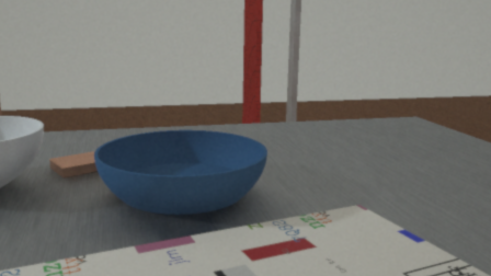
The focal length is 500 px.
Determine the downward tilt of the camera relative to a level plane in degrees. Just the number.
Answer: 14
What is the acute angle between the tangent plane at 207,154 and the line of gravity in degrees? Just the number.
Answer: 31
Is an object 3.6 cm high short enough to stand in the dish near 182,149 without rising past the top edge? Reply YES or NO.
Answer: NO.
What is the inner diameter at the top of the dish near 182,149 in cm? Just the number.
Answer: 11.1
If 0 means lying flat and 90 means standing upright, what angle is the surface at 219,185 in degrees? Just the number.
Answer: 75
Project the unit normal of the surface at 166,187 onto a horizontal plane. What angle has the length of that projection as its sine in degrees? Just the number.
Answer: 77
